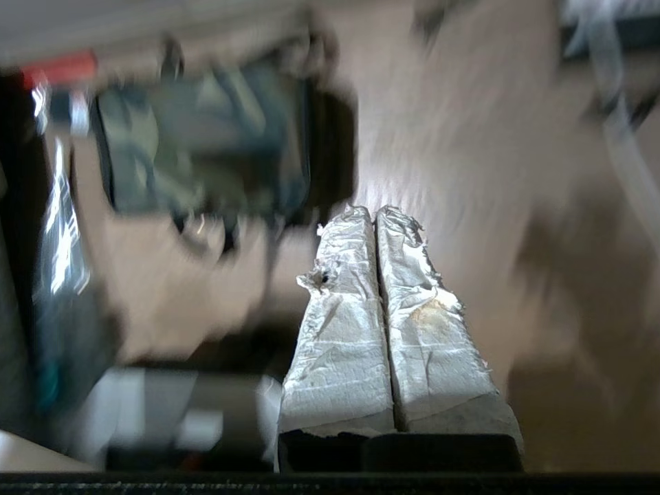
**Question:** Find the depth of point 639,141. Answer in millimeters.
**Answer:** 610

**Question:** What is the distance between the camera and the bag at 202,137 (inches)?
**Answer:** 24.1

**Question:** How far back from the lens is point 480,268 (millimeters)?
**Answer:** 693

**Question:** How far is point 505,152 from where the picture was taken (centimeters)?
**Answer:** 66.8

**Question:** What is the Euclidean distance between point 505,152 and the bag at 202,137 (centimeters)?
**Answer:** 44.4

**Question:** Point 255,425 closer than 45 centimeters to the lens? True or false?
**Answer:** False.

